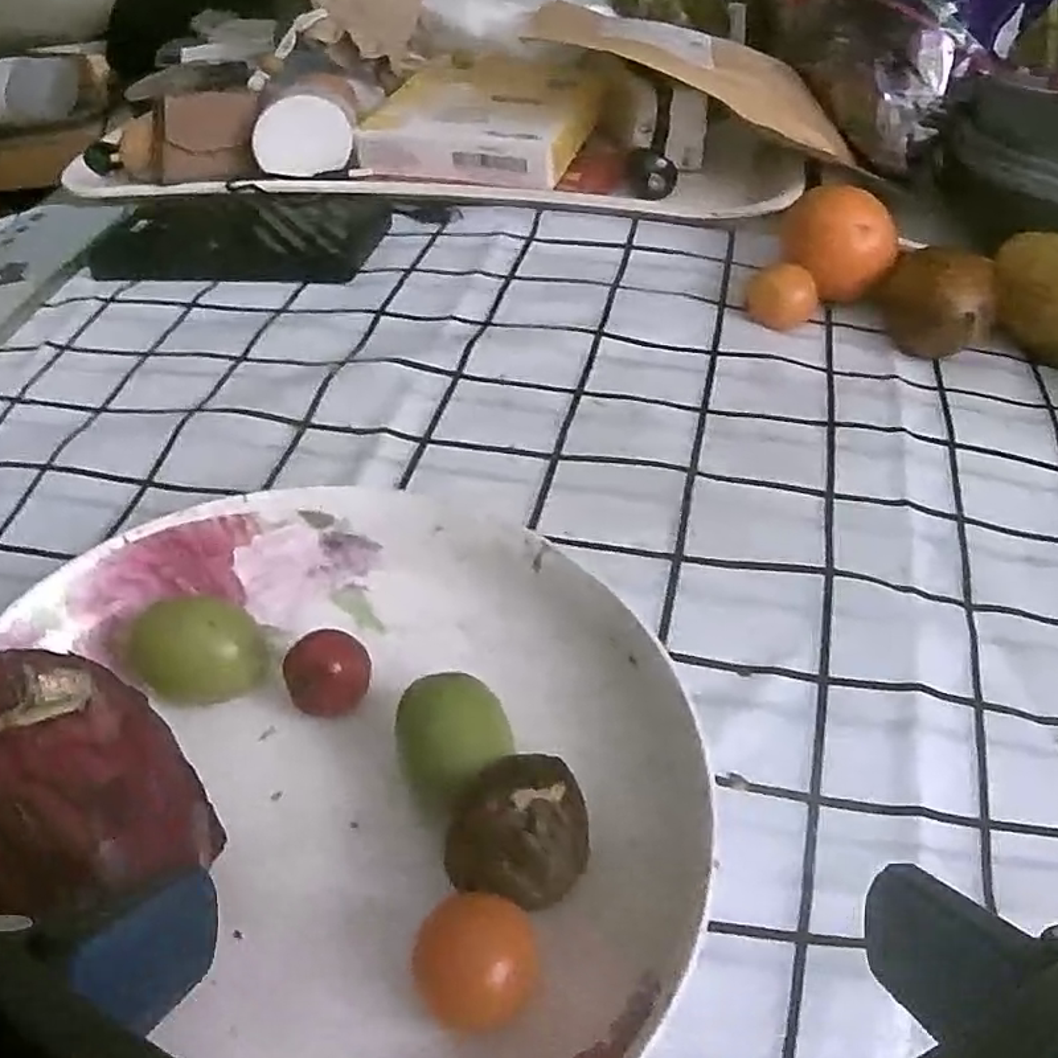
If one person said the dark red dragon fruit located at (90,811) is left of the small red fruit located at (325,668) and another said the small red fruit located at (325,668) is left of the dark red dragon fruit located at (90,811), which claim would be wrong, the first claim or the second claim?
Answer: the second claim
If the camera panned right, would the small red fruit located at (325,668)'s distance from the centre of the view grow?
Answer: yes
